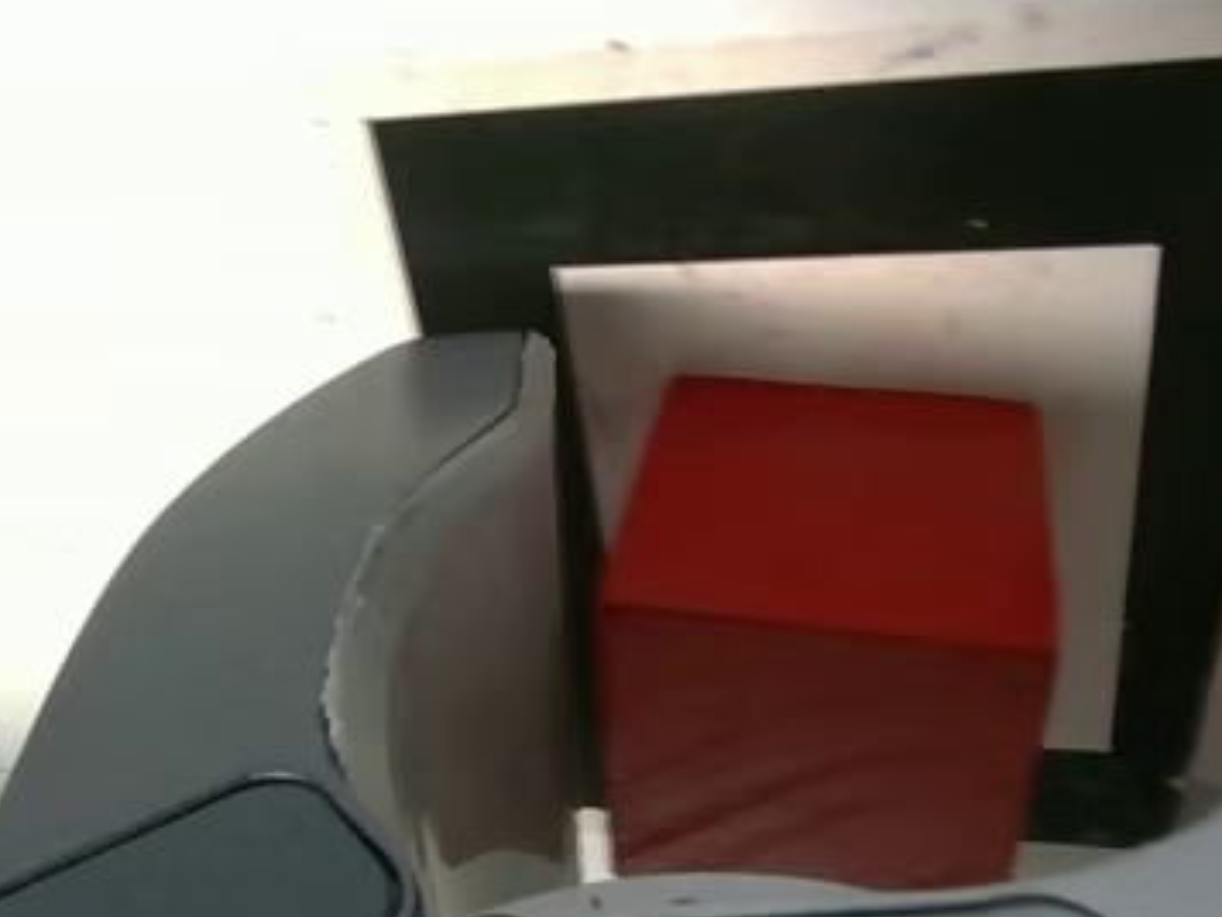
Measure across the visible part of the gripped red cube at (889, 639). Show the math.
True span ≈ 4.0 cm
Endpoints: (598, 619), (1057, 651)
Span in the image = √((1057 − 598)² + (651 − 619)²) = 460 px
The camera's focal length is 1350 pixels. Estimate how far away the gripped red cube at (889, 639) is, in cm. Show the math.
Distance = focal length × true span ÷ span in the image = 1350 × 4.0 ÷ 460 = 11.7 cm
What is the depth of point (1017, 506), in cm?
12.9
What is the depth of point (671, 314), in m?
0.148
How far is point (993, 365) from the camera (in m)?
0.142
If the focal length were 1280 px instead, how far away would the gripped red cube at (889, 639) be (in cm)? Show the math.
Distance = focal length × true span ÷ span in the image = 1280 × 4.0 ÷ 460 = 11.1 cm
